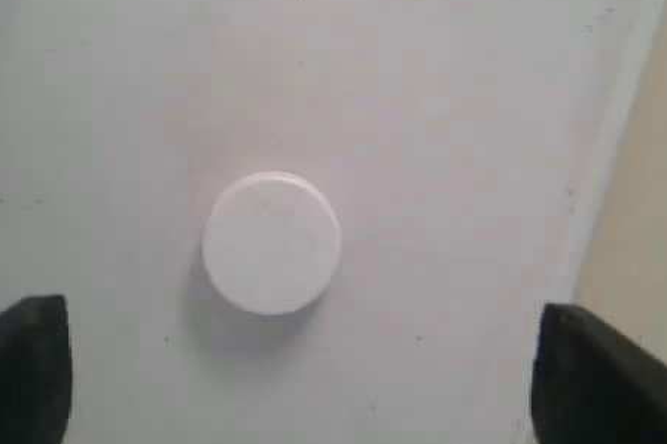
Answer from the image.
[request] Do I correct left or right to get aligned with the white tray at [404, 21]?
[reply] right
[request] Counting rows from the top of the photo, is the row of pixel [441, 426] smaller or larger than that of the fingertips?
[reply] larger
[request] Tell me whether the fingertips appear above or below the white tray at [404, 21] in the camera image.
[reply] below
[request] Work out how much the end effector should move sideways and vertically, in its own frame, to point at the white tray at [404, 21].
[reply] 2.8 cm right and 3.4 cm up
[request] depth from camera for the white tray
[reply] ~21.7 cm
